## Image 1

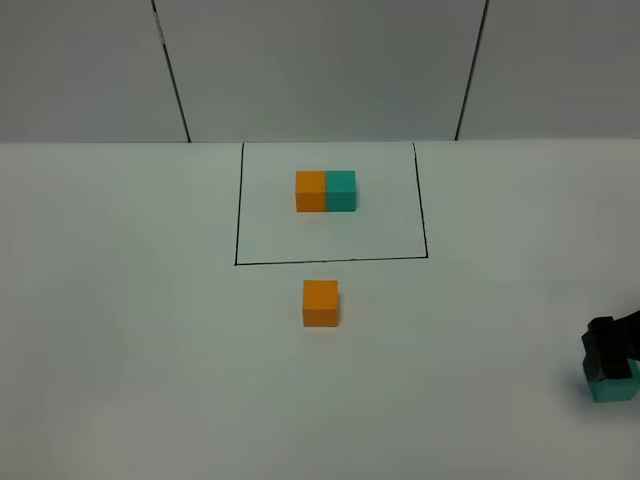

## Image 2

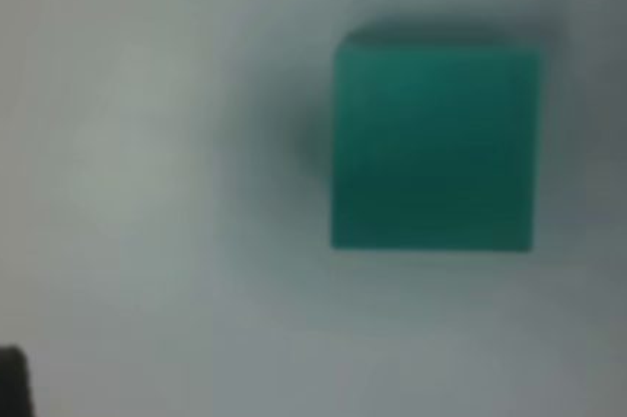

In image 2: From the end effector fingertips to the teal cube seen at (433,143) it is 6 cm.
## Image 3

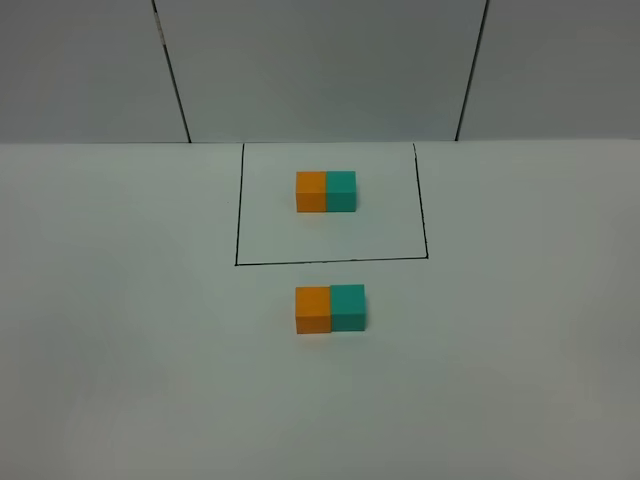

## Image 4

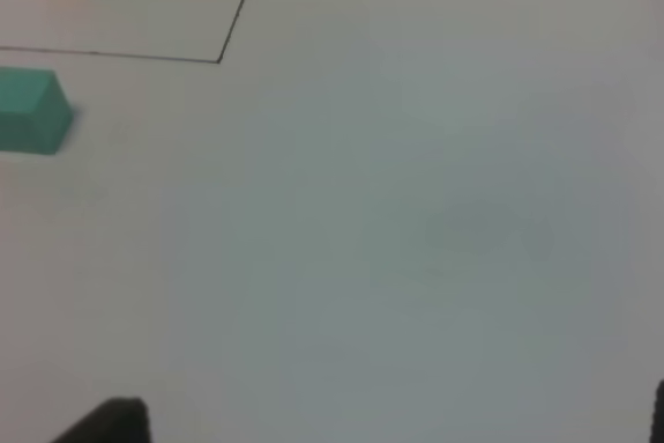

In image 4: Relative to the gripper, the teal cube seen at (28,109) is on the left.
